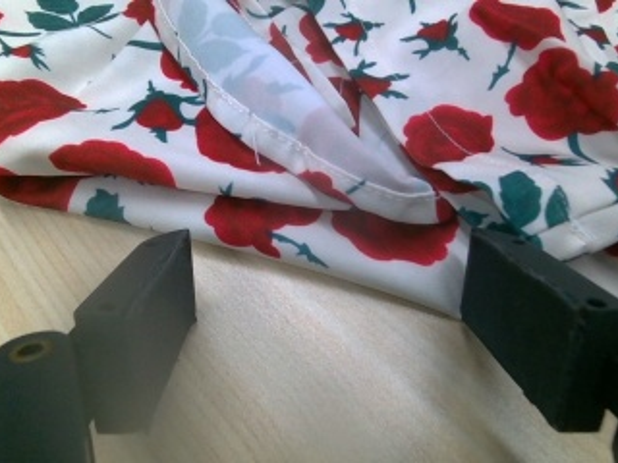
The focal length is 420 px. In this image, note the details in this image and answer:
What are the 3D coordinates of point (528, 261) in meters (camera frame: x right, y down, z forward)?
(0.038, 0.005, 0.075)

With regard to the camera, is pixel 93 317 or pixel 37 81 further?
pixel 37 81

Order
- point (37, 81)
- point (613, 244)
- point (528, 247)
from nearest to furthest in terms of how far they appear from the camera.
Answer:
point (528, 247), point (613, 244), point (37, 81)

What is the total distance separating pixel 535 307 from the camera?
7.0cm

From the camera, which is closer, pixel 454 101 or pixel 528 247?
pixel 528 247

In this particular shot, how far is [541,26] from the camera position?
130 mm

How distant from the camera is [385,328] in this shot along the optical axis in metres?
0.104

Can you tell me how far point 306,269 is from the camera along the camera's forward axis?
0.366 ft

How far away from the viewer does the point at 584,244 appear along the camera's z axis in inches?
3.97

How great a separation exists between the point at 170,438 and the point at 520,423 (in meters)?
0.076

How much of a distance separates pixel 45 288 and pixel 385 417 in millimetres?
89

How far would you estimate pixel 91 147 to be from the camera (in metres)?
0.108

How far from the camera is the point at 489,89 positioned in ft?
0.440

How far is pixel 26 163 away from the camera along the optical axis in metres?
0.106

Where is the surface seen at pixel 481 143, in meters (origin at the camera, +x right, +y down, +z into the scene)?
(0.051, -0.026, 0.125)

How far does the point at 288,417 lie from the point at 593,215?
0.282ft

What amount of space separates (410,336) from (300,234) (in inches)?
1.48

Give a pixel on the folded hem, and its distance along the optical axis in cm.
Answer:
(300, 145), 10.9 cm
